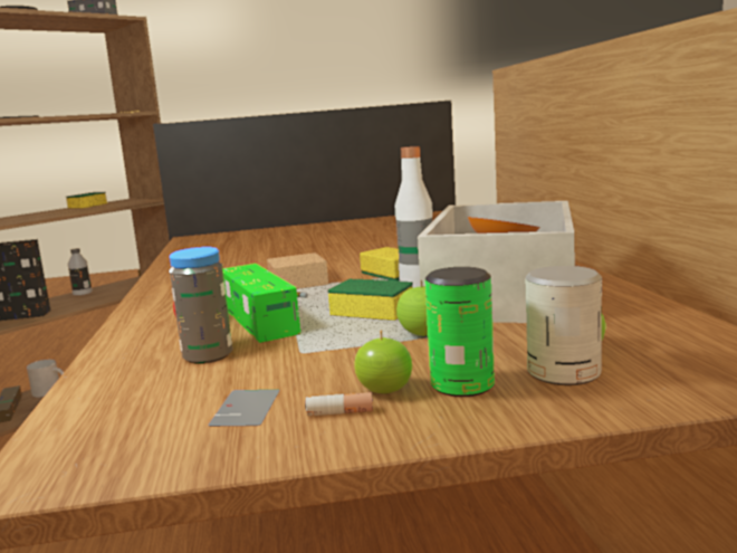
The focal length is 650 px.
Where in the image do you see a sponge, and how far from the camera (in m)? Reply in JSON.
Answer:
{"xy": [366, 298], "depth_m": 0.932}

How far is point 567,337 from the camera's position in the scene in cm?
65.5

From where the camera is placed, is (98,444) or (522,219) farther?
(522,219)

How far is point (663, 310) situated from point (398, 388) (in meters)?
0.434

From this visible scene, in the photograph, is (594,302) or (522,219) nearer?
(594,302)

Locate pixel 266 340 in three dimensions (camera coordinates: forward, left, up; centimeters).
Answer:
(86.9, 13.8, -8.6)

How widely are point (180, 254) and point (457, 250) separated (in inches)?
14.23

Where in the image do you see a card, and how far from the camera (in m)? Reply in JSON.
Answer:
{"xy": [245, 408], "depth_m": 0.665}

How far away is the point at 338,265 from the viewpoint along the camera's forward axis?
4.301ft

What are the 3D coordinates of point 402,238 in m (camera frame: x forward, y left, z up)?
(1.077, -0.056, 0.063)

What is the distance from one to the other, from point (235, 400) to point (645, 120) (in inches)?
36.00

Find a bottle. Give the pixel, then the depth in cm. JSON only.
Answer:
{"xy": [411, 215], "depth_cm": 105.9}

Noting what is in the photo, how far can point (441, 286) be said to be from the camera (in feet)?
2.085

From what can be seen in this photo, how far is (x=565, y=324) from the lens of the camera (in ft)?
2.141

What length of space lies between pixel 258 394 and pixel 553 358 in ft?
1.017

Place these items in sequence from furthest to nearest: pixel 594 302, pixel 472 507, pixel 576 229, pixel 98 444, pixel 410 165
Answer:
pixel 472 507
pixel 576 229
pixel 410 165
pixel 594 302
pixel 98 444

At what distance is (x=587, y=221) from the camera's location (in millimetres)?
1443

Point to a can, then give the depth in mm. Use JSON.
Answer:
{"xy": [460, 331], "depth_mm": 640}

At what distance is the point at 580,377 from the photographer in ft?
2.182

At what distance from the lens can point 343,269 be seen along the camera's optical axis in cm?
126.8

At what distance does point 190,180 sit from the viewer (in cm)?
180.8
